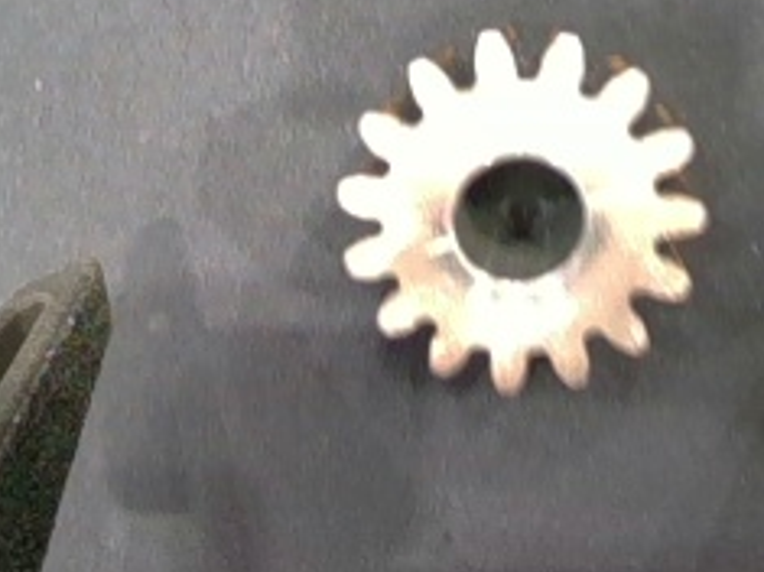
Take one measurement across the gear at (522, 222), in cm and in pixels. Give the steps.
True size ≈ 3.7 cm
Edge pixels: (504, 35), (536, 352)
Apparent size = √((536 - 504)² + (352 - 35)²) = 319 px
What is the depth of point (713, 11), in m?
0.13
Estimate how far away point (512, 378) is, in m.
0.13
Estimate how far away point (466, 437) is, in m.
0.16
